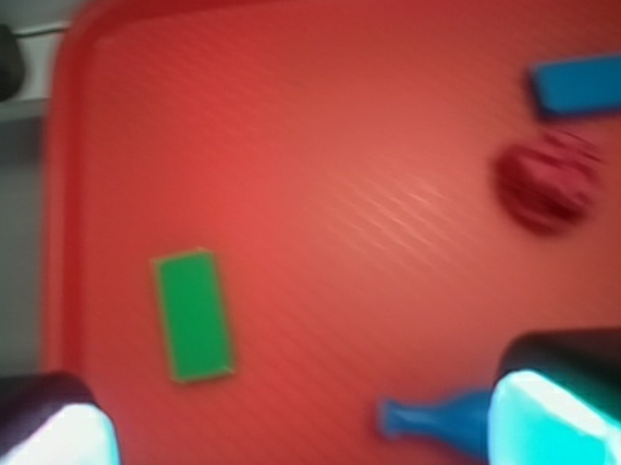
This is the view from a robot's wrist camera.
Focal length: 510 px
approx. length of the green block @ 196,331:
7.3 cm.
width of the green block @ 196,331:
3.6 cm.
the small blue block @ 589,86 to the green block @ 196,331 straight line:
28.6 cm.
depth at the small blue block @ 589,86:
31.3 cm.
